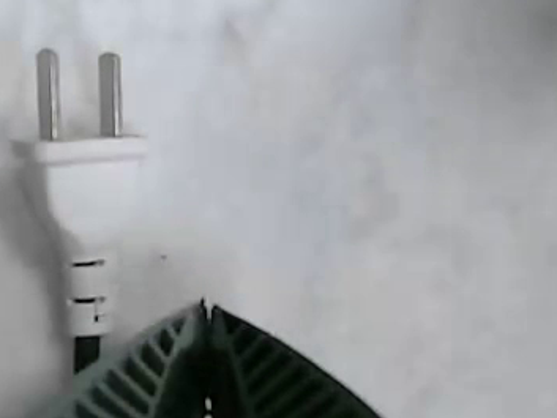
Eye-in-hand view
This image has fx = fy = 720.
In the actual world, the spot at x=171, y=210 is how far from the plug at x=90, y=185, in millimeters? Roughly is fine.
17

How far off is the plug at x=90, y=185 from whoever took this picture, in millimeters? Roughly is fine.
117

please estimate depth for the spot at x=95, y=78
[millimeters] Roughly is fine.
130

